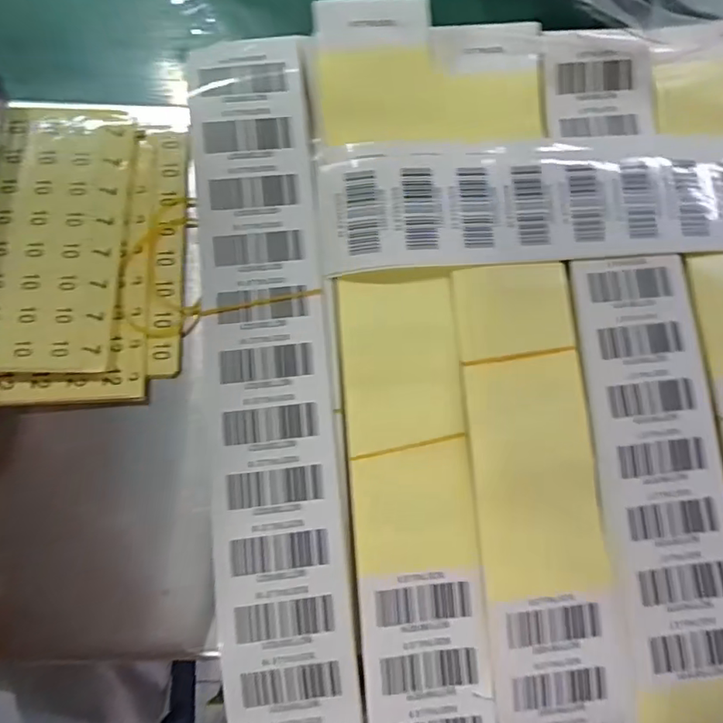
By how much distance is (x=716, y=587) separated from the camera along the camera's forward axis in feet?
0.706

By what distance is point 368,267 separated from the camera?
0.240 metres

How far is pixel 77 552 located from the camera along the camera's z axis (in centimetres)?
35.7

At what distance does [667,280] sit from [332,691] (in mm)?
224

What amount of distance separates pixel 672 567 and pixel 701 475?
40 mm

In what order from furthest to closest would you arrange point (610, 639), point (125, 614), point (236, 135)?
point (125, 614) > point (236, 135) > point (610, 639)

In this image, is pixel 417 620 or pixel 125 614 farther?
pixel 125 614

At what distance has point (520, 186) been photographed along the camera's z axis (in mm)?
239

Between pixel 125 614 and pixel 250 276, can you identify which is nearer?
pixel 250 276

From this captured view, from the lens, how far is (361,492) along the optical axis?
0.237 m

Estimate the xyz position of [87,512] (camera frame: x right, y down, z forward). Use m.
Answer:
(-0.156, 0.086, 0.349)

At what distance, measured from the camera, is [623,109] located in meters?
0.241

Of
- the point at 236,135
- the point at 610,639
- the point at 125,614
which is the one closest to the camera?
the point at 610,639

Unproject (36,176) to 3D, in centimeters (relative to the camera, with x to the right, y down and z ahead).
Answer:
(-13.9, -8.2, 25.3)

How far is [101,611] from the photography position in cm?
38.5

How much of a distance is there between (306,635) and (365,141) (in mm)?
210

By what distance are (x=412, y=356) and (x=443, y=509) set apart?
0.066 metres

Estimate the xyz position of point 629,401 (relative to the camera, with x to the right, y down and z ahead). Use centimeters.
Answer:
(11.7, 1.7, 22.5)

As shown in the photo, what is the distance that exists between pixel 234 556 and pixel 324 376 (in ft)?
0.262

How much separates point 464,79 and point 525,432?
163 millimetres

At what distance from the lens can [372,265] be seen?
9.39 inches

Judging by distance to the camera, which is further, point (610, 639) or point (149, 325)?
point (149, 325)

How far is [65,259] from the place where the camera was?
249 mm
